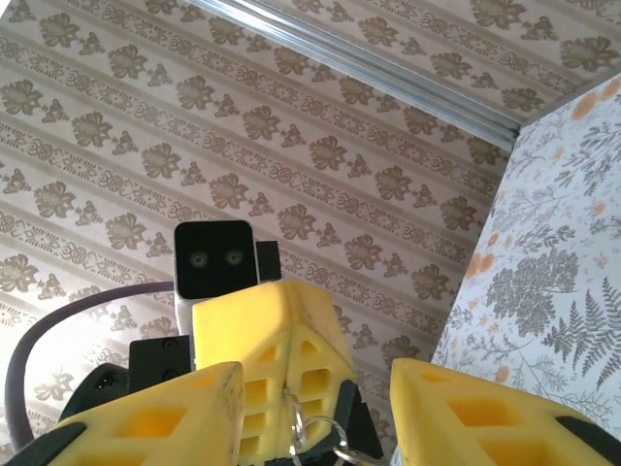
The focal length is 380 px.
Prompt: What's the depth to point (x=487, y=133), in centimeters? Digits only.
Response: 72.1

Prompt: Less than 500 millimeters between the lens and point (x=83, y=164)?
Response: nope

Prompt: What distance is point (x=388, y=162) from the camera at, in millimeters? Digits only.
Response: 716

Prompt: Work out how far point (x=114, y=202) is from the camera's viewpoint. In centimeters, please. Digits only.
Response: 67.7

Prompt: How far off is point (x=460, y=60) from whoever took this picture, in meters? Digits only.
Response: 0.616

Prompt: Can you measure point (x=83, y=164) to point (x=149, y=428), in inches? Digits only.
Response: 29.0

